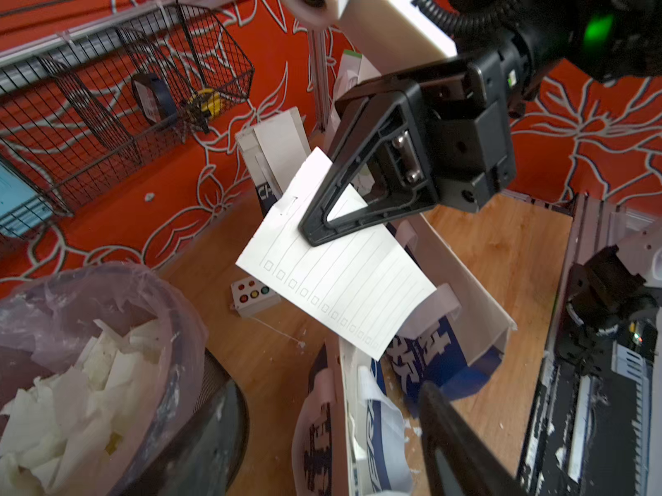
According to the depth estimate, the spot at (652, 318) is 0.486 m from the camera.
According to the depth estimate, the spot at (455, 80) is 0.126 m from the camera.
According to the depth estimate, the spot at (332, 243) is 0.161 m from the camera.
